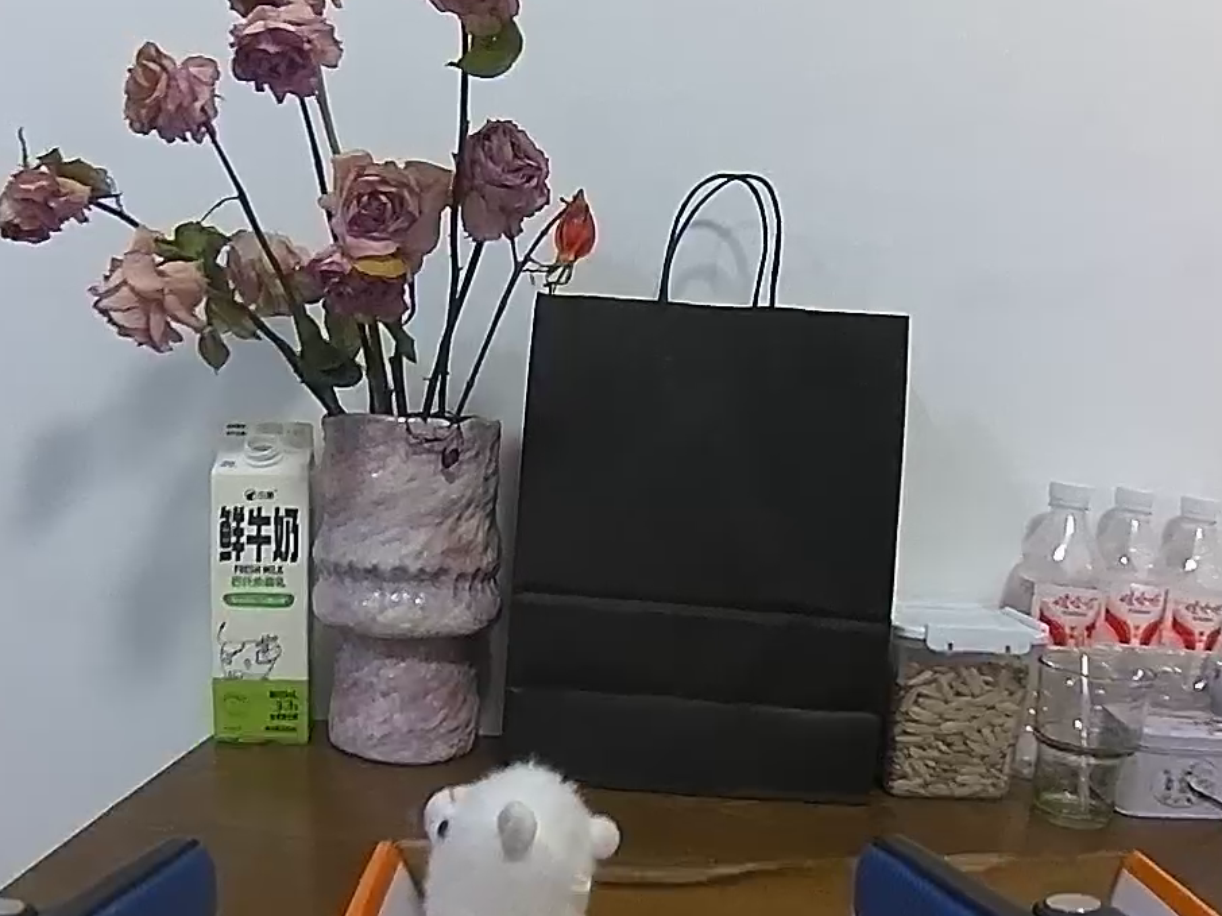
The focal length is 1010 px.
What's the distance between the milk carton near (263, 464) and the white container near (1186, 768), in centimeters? about 70.0 cm
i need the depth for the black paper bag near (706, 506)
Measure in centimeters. about 64.9 cm
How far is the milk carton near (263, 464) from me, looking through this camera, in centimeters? about 70.0 cm
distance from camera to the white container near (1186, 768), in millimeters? about 607 mm
